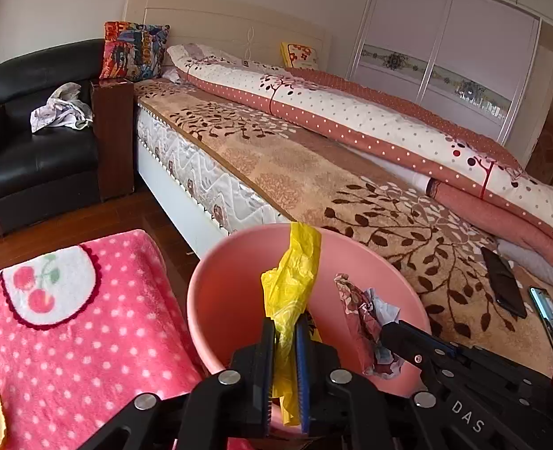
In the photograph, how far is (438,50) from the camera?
6.053 ft

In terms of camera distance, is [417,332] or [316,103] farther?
[316,103]

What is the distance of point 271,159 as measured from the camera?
53.0 centimetres

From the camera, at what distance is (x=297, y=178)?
1.578ft

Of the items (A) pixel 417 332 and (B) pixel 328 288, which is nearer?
(A) pixel 417 332

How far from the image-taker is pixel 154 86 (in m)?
1.110

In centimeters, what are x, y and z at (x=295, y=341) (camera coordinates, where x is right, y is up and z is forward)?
(0.7, -4.6, 10.1)

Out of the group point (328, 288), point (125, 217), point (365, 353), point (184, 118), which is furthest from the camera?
point (125, 217)

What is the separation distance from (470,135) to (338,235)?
1342 millimetres

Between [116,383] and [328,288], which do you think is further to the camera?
[328,288]

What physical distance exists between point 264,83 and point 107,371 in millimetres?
857

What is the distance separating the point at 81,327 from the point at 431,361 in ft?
0.869

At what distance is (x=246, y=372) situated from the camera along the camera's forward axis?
0.257 feet

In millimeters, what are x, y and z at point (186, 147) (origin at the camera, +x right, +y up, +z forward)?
(-251, 222, 720)

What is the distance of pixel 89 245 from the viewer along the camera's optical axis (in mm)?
244

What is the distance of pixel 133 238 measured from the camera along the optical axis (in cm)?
26.9

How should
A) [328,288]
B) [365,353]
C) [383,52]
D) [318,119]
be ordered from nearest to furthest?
[365,353] → [328,288] → [318,119] → [383,52]

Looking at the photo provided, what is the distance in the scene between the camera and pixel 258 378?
0.073 m

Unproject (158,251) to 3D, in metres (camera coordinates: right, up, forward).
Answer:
(-0.135, -0.027, 0.290)

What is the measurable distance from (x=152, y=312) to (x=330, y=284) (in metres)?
0.216

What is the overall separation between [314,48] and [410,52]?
0.969 metres

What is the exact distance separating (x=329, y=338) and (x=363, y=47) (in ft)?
10.095

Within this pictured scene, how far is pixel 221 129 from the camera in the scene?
64.3 cm
